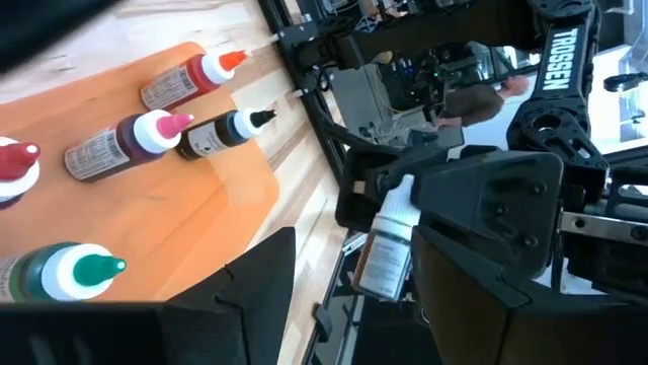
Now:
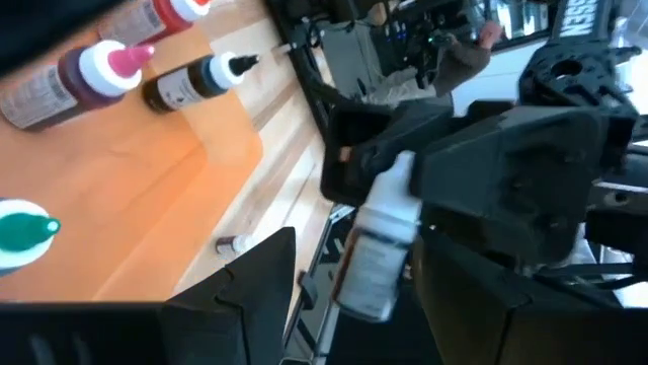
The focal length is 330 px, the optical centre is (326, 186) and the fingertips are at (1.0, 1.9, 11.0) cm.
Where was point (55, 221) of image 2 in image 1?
[122, 261]
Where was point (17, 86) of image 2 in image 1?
[81, 147]
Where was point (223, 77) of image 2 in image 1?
[245, 129]
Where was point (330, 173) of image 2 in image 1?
[344, 204]
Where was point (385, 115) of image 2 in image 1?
[393, 154]
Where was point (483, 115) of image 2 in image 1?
[471, 154]
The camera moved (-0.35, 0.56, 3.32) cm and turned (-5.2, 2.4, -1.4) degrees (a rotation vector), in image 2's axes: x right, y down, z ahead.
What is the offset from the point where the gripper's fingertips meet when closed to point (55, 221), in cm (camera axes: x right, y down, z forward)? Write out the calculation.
Same point in image 1: (122, 261)
Lens distortion: small
Without the rotation = (122, 261) rotated by (5.2, -2.4, 1.4) degrees = (104, 226)
Parallax in x = 104 - 55 = 49 px
Pixels from centre = 104 - 326 = -222 px
Depth = (focal length * move right - pixels from centre * move ahead) / parallax = (330 * (-0.35) - (-222) * 3.32) / 49 = (-115.5 - (-737.04)) / 49 = 621.54 / 49 = 12.7 cm
Right of the camera ~ -10.6 cm
Down from the camera ~ 1.4 cm
From the fingertips = (right, down, depth) - fingertips = (-10.6, 1.4, 12.7) - (1.0, 1.9, 11.0) = (-11.6, -0.5, 1.7) cm
If I closed now, would that point be between the fingertips? no
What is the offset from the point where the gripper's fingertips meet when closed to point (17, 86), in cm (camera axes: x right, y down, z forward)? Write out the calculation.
Same point in image 1: (81, 147)
Lens distortion: small
Without the rotation = (81, 147) rotated by (5.2, -2.4, 1.4) degrees = (56, 108)
Parallax in x = 56 - 17 = 39 px
Pixels from centre = 56 - 326 = -270 px
Depth = (focal length * move right - pixels from centre * move ahead) / parallax = (330 * (-0.35) - (-270) * 3.32) / 39 = (-115.5 - (-896.4)) / 39 = 780.9 / 39 = 20.0 cm
Right of the camera ~ -19.0 cm
Down from the camera ~ -6.1 cm
From the fingertips = (right, down, depth) - fingertips = (-19.0, -6.1, 20.0) - (1.0, 1.9, 11.0) = (-20.0, -8.0, 9.0) cm
If I closed now, would that point be between the fingertips? no
